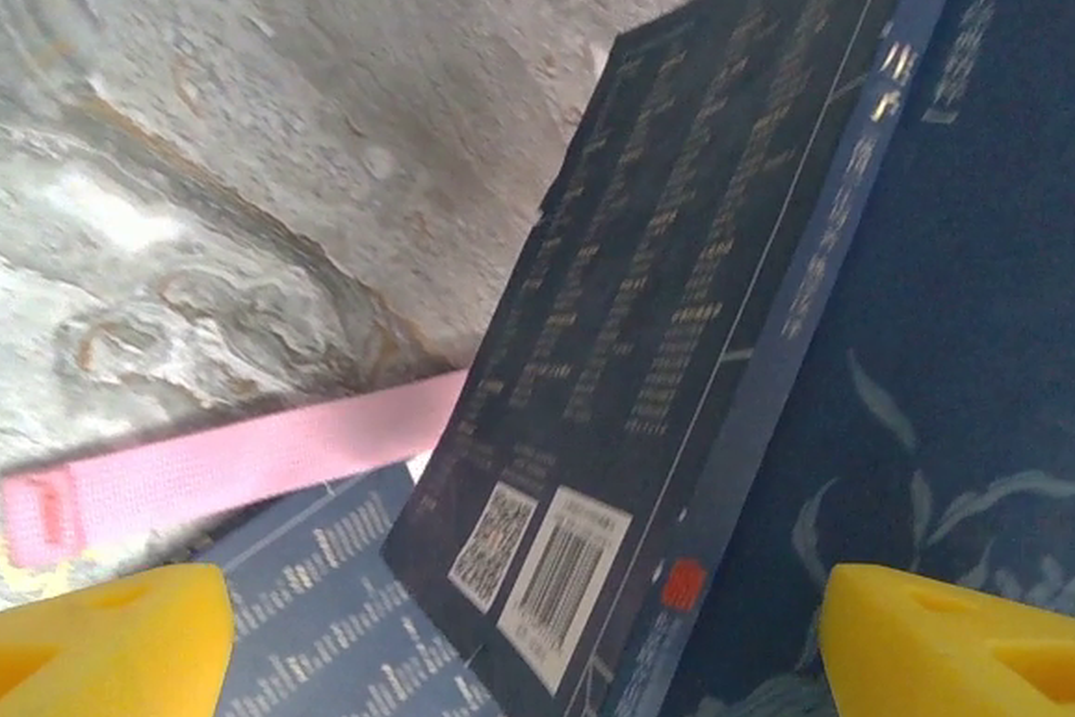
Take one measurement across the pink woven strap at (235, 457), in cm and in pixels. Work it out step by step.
True size ≈ 2.5 cm
Endpoints: (228, 426), (246, 502)
Apparent size = √((246 − 228)² + (502 − 426)²) = 78 px
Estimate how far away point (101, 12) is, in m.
0.185
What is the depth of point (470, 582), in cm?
14.8
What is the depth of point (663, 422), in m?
0.116
